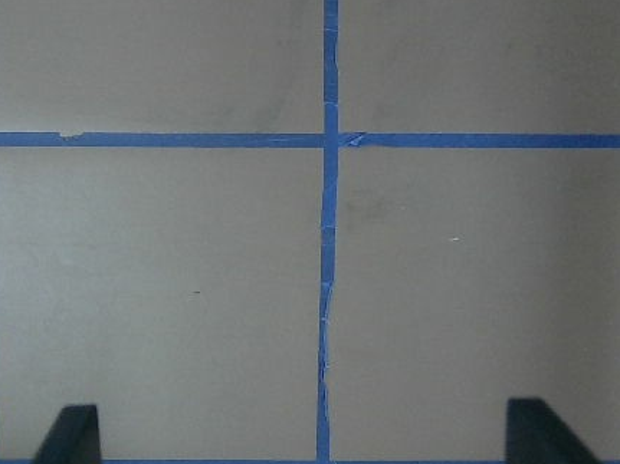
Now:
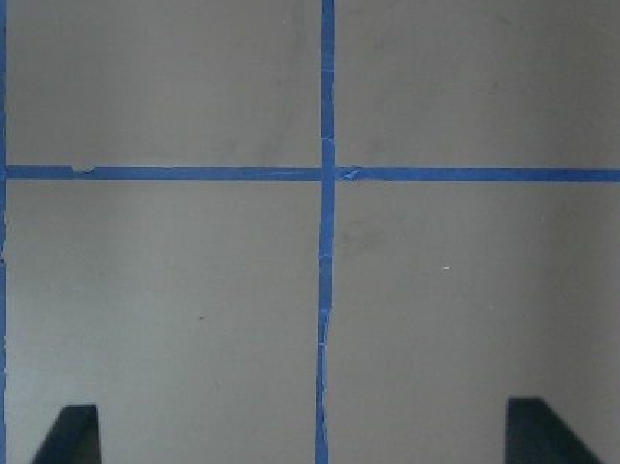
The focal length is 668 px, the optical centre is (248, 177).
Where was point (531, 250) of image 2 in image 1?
[544, 221]
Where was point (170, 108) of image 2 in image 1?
[163, 70]
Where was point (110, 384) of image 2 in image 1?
[102, 361]
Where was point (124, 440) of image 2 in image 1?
[117, 418]
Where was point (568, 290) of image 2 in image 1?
[583, 263]
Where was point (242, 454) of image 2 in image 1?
[240, 433]
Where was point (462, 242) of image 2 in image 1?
[472, 212]
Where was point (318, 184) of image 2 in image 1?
[320, 151]
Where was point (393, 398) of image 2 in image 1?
[398, 375]
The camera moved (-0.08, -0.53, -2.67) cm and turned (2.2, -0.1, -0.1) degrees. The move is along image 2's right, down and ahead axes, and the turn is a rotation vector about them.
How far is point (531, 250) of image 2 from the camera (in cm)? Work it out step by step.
Same point in image 1: (544, 221)
Lens distortion: small
With the camera's turn undone = (544, 221) rotated by (-2.2, 0.1, 0.1) degrees = (546, 247)
Parallax in x = 546 - 531 = 15 px
Pixels from centre = 546 - 248 = 298 px
Depth = (focal length * move right - pixels from centre * move ahead) / parallax = (668 * (-0.08) - 298 * (-2.67)) / 15 = (-53.44 - (-795.66)) / 15 = 742.22 / 15 = 49.5 cm
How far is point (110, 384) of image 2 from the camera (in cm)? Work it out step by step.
Same point in image 1: (102, 361)
Lens distortion: small
With the camera's turn undone = (102, 361) rotated by (-2.2, 0.1, 0.1) degrees = (101, 389)
Parallax in x = 101 - 110 = -9 px, too small to triangulate
Estimated depth: about 49.7 cm
